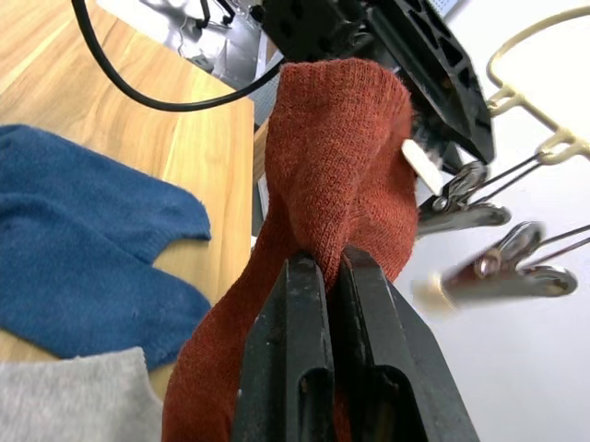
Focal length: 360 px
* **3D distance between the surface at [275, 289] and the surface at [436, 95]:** 3.7 inches
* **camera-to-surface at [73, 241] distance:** 10.0 inches
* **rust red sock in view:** yes
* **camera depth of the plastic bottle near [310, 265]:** plastic bottle not visible
